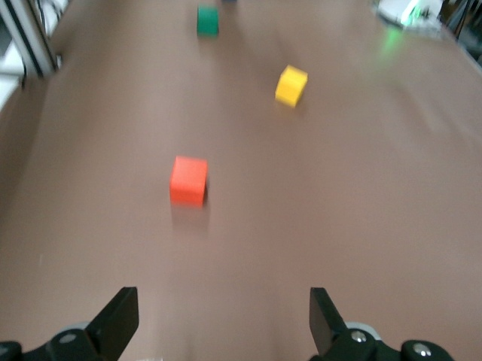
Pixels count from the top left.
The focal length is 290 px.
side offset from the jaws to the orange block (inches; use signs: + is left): 2.7
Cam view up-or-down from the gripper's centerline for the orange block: up
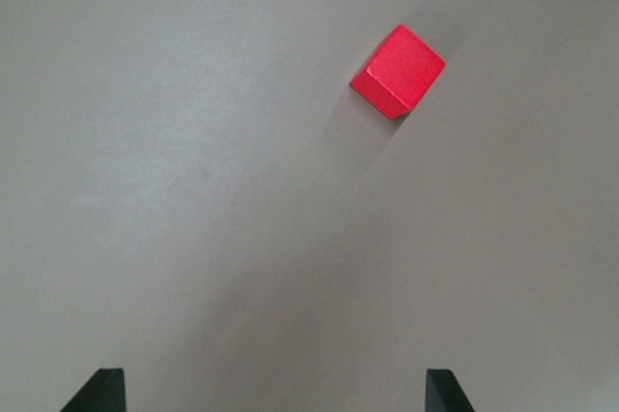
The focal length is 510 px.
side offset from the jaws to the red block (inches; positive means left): -3.2
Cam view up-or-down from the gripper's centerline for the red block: up
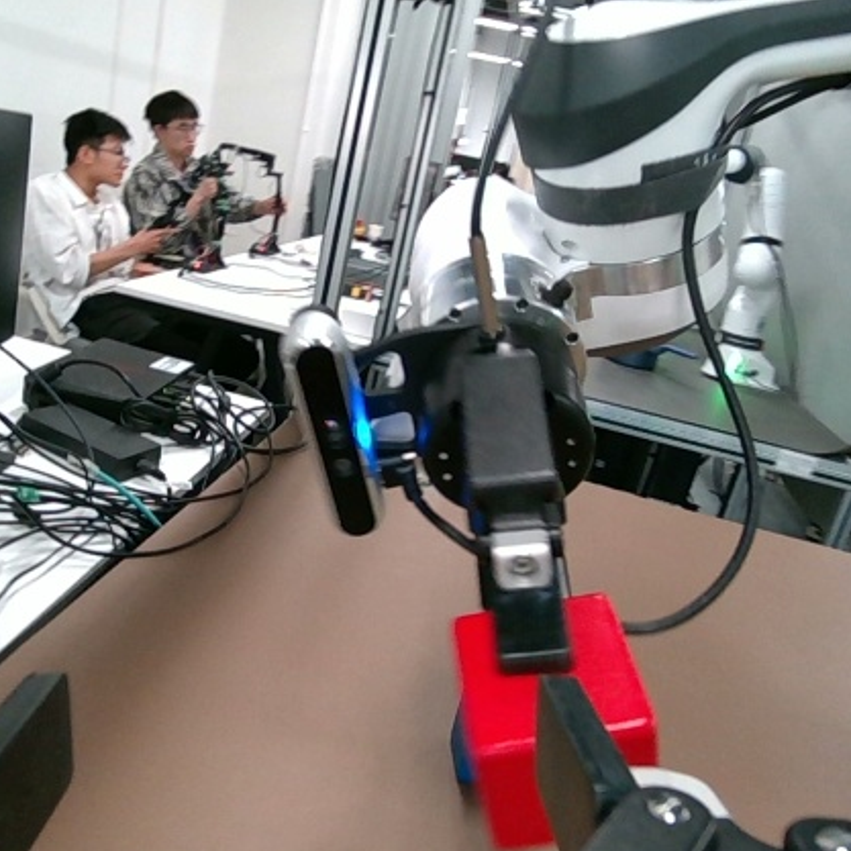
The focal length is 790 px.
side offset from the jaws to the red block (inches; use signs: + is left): -2.7
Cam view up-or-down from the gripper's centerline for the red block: down
